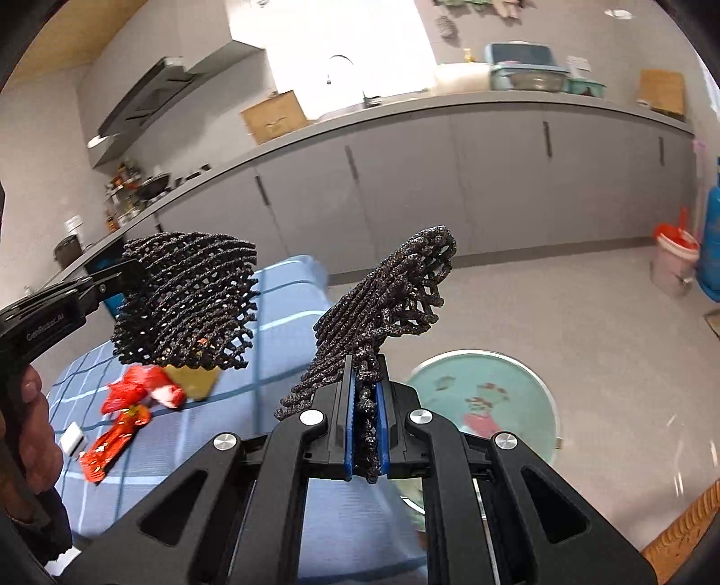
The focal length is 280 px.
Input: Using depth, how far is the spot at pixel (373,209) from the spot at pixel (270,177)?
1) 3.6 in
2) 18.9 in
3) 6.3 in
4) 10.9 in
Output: 2)
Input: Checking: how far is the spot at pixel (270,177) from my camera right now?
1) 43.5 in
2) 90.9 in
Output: 1)
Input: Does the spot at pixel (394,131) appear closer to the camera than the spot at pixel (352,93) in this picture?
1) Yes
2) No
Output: 1)
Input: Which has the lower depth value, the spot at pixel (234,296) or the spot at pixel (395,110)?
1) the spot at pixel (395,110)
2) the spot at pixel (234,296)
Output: 2)
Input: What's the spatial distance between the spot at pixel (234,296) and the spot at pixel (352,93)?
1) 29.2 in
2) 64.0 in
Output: 2)
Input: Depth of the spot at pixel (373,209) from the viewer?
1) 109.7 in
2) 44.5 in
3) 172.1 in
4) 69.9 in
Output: 2)
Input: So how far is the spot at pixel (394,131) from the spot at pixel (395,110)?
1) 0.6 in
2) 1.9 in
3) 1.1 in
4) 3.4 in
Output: 4)
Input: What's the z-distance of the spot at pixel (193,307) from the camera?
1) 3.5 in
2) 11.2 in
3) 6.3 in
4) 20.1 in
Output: 3)
